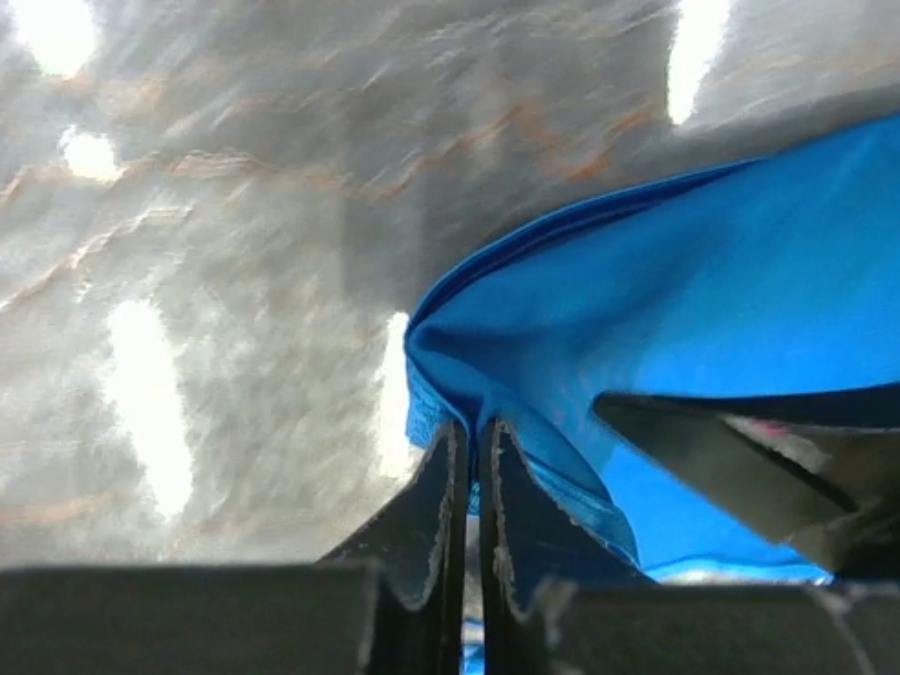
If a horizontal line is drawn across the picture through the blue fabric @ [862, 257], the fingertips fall below it.
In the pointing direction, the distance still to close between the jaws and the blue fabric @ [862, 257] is 8.1 centimeters.
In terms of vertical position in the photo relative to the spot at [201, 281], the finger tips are further down.
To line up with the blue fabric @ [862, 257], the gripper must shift right.
